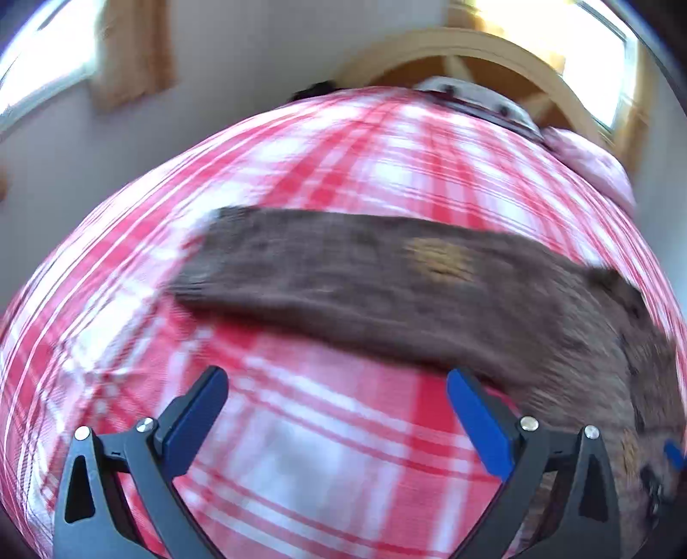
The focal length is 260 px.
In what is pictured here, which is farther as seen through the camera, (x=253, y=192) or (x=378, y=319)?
(x=253, y=192)

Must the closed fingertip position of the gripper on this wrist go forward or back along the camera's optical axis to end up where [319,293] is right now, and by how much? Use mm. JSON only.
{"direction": "forward", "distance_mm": 27}

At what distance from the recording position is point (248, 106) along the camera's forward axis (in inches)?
49.85

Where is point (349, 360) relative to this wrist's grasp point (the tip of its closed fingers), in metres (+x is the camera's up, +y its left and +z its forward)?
(-0.001, -0.008, 0.006)

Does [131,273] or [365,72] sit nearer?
[131,273]

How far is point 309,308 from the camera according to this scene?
146mm

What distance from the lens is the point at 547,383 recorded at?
126 millimetres

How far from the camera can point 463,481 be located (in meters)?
0.095

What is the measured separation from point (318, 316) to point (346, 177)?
19.0 cm

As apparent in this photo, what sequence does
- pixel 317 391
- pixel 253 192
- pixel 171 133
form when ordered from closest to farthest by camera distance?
1. pixel 317 391
2. pixel 253 192
3. pixel 171 133

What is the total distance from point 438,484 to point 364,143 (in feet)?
1.375

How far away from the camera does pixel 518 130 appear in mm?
818

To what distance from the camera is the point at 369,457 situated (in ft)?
0.343

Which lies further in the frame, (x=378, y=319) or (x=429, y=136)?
(x=429, y=136)

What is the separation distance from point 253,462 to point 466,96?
1359mm

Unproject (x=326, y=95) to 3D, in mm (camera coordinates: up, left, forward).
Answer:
(679, 32, 720)

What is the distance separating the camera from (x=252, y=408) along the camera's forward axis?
11.4cm

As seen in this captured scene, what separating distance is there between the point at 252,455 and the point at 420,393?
90 mm

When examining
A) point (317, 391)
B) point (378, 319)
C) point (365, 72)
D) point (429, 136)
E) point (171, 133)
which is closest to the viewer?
point (317, 391)

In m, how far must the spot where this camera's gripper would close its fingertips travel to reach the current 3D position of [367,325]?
0.028

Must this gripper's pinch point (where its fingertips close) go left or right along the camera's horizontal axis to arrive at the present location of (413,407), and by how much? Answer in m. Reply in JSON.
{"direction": "right", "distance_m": 0.040}

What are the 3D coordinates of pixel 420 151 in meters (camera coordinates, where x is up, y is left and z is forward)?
(0.229, -0.136, 0.366)

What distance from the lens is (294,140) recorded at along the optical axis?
341 mm

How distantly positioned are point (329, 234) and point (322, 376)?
111 mm

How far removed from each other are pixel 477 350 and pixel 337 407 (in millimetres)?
89

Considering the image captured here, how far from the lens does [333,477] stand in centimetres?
9.7

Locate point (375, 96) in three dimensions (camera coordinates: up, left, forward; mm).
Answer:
(741, -151, 782)
